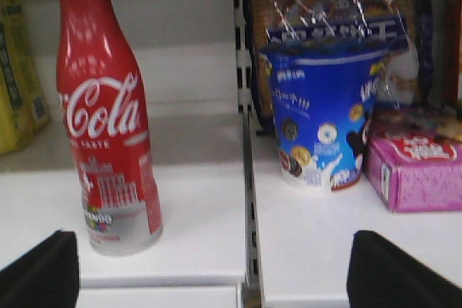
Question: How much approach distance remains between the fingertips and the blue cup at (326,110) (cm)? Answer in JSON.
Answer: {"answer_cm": 19.8}

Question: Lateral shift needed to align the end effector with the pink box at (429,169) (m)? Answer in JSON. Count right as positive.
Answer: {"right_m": 0.146}

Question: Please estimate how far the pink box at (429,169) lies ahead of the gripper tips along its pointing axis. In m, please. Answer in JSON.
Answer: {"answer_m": 0.162}

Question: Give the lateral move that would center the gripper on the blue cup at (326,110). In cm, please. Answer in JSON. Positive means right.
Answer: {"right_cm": 8.3}

